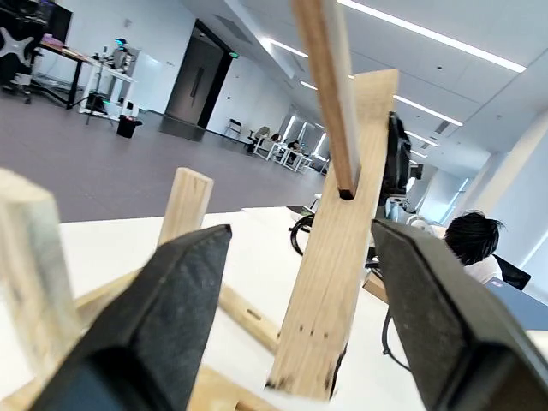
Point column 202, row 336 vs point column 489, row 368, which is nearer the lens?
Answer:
point column 489, row 368
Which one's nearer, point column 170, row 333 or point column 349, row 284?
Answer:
point column 170, row 333
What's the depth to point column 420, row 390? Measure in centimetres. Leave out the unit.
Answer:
6.7
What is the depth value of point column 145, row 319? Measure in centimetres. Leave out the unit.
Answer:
5.3
